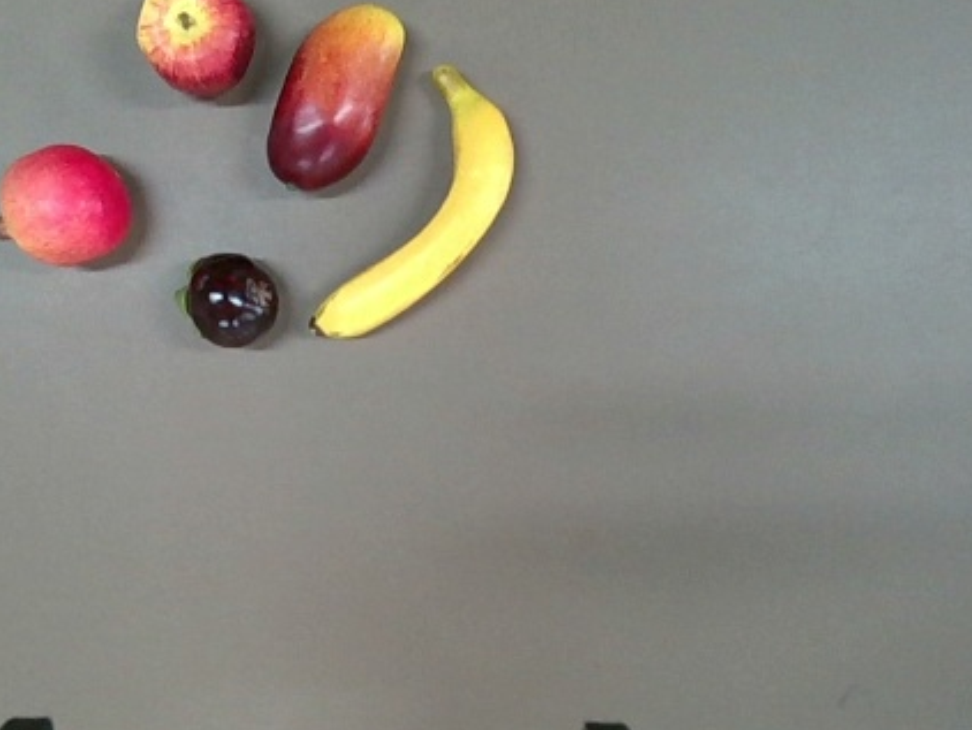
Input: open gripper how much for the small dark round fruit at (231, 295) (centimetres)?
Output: 5.8 centimetres
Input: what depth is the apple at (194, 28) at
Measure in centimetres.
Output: 53.0 centimetres.
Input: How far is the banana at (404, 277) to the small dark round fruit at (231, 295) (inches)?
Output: 4.4 inches or so.
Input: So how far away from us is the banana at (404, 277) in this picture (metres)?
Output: The banana at (404, 277) sits about 0.575 metres away.
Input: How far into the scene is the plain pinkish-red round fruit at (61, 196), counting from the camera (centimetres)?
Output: Approximately 54.5 centimetres.
